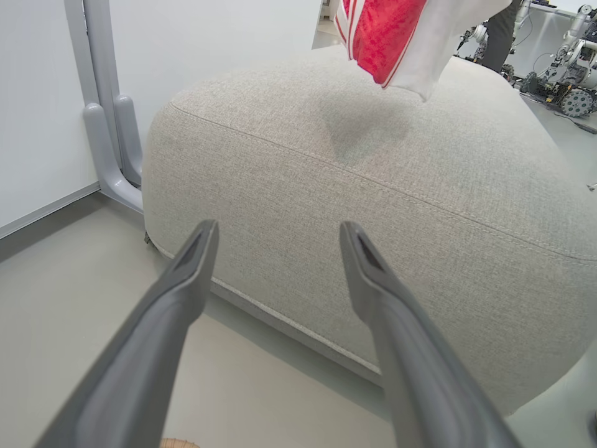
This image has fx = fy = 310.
Not the pixel distance, the real one: how far is the grey post at (108, 124) from the point at (56, 266)? Roughly is fine.
A straight line from the grey post at (108, 124) to the point at (56, 266) would be 282mm long.
What's the range from the camera to the seat at (370, 186)? Roughly is fine.
From the viewpoint of this photo, the seat at (370, 186) is 291mm away.
The point at (207, 394) and the grey post at (108, 124): which one is nearer to the camera?
Weighing the point at (207, 394) against the grey post at (108, 124) for camera distance, the nearer is the point at (207, 394).
the depth at the point at (161, 202)? Roughly is fine.
From where the picture was taken, the point at (161, 202) is about 382mm away.
